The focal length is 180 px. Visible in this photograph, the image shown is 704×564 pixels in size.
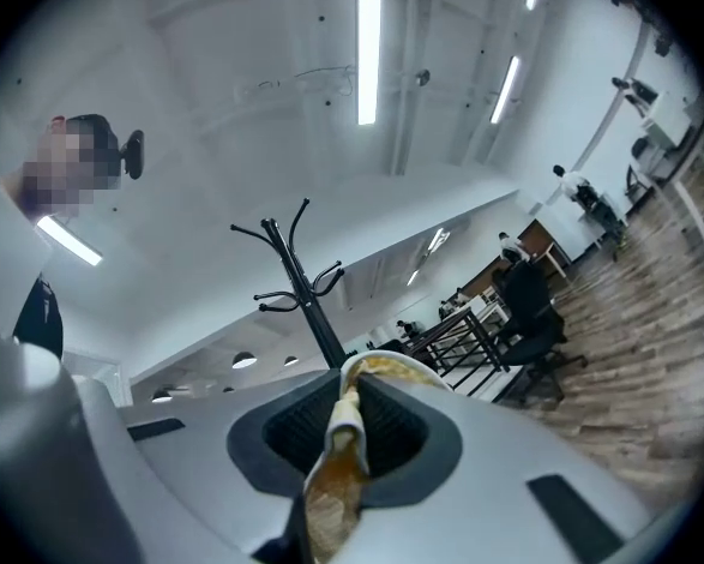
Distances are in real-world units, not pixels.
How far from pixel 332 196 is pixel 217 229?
1.891 metres

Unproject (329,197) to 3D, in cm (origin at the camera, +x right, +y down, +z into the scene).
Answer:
(-35.2, -131.7, 266.0)

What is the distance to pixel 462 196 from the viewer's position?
269.0cm

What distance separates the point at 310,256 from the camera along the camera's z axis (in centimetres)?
216.1

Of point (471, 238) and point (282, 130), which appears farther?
point (471, 238)

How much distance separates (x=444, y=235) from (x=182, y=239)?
574.1 centimetres

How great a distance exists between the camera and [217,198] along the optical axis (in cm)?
206.5

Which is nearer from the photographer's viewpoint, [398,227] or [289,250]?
[289,250]

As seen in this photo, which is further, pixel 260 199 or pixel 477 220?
pixel 477 220

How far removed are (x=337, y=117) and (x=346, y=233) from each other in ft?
5.242

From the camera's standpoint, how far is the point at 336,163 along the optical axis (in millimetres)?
2479

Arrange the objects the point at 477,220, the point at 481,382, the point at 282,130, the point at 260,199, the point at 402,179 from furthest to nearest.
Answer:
the point at 477,220 → the point at 402,179 → the point at 260,199 → the point at 282,130 → the point at 481,382

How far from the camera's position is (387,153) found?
2.618 meters

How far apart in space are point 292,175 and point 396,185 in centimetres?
166.8

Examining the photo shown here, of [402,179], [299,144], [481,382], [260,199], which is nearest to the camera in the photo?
[481,382]

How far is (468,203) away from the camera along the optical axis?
8.558ft

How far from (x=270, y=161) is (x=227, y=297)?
1872 millimetres

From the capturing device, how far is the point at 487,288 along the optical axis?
487.9 centimetres

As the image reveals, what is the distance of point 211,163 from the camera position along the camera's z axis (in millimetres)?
1699

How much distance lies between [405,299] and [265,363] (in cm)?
580.0

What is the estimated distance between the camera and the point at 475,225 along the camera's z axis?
445.5cm

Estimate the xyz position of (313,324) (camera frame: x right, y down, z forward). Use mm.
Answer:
(-104, 116, 478)

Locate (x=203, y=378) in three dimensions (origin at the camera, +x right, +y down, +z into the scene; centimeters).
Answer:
(-510.2, 331.2, 471.3)
